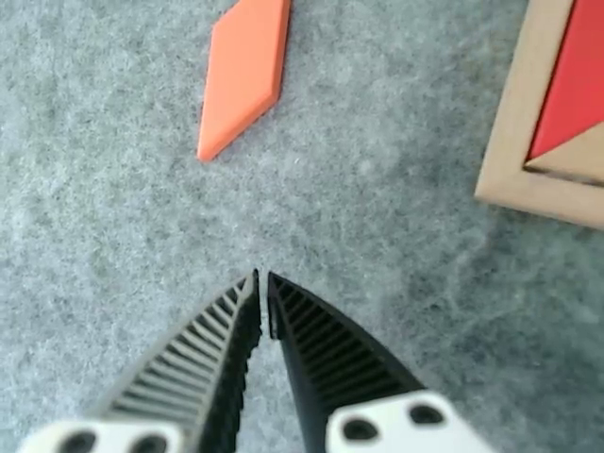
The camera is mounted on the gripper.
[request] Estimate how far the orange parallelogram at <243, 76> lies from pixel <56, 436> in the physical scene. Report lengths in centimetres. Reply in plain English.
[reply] From pixel <56, 436> to the orange parallelogram at <243, 76> it is 12.0 cm.
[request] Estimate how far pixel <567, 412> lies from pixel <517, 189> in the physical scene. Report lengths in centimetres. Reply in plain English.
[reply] From pixel <517, 189> to pixel <567, 412> it is 6.8 cm.
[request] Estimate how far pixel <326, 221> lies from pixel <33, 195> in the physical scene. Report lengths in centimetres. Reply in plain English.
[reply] From pixel <33, 195> to pixel <326, 221> it is 12.9 cm.
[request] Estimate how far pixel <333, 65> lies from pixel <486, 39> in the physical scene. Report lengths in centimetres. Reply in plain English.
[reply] From pixel <486, 39> to pixel <333, 65> it is 4.9 cm.
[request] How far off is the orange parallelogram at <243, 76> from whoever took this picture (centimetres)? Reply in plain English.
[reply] In camera coordinates, the orange parallelogram at <243, 76> has a depth of 14.9 cm.
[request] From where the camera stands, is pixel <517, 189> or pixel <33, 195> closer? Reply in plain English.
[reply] Of pixel <517, 189> and pixel <33, 195>, the one in front from the camera's view is pixel <517, 189>.
